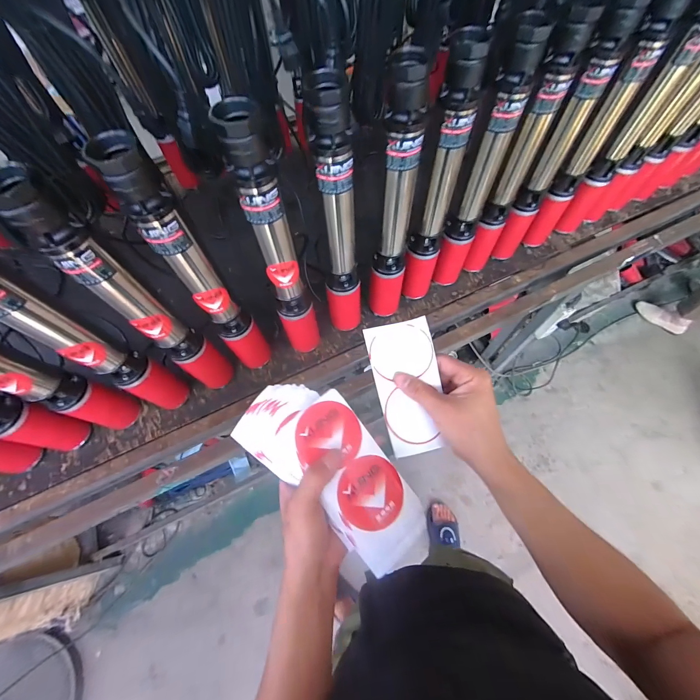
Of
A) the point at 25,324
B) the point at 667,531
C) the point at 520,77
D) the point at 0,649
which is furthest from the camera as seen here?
the point at 667,531

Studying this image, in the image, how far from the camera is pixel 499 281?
0.896 m

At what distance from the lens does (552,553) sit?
335mm

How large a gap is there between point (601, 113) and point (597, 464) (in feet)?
4.889

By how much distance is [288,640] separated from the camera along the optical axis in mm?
288

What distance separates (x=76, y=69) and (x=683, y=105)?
1178mm

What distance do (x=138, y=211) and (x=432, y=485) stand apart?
1391 mm

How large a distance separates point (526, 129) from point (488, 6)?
0.203m

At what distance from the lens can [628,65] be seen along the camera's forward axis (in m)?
0.571

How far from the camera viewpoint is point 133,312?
487 millimetres

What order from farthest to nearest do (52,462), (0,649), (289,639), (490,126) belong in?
(0,649) → (52,462) → (490,126) → (289,639)

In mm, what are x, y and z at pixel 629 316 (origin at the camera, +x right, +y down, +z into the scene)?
(1591, -191, 1799)

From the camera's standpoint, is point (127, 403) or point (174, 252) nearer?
point (174, 252)

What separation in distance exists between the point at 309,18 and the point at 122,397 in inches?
30.93

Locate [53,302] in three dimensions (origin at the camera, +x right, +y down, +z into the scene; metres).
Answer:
(-0.419, -0.068, 0.448)

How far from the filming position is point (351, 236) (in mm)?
571

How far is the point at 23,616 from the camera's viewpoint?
1.011 m

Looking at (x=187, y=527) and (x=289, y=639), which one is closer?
(x=289, y=639)

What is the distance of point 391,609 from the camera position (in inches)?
17.49

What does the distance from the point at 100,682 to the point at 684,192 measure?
8.531ft

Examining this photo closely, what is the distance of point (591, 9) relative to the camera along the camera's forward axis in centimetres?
44.0

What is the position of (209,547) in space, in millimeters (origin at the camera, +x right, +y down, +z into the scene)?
(-577, 811, 1301)
